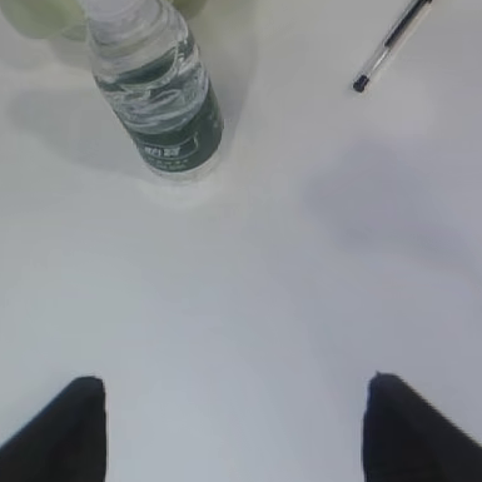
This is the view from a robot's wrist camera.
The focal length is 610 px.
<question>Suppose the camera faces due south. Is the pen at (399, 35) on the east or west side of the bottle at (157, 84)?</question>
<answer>west</answer>
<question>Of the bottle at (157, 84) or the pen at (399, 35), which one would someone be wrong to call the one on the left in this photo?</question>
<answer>the pen</answer>
